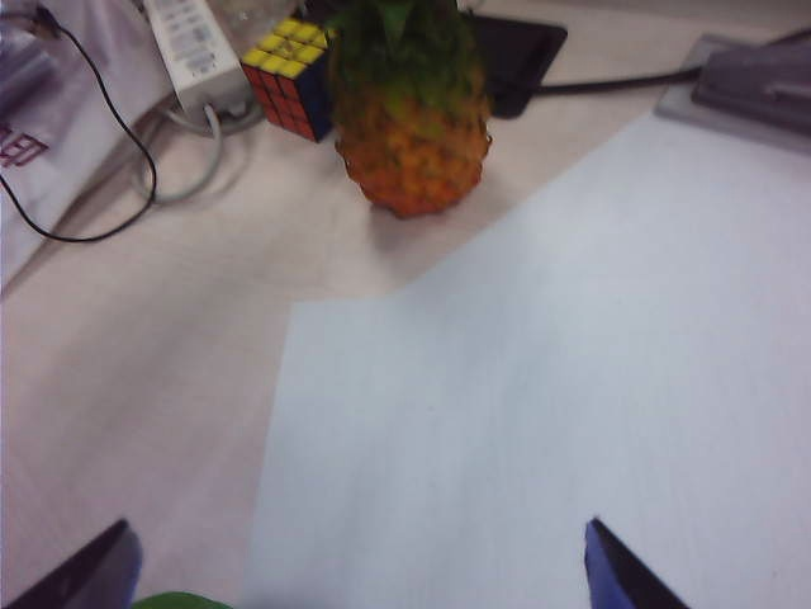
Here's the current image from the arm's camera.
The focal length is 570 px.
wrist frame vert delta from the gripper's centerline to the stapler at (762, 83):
8 mm up.
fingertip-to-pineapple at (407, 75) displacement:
1 mm to the right; 24 mm up; 260 mm forward.
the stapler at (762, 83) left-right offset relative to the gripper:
227 mm to the right.
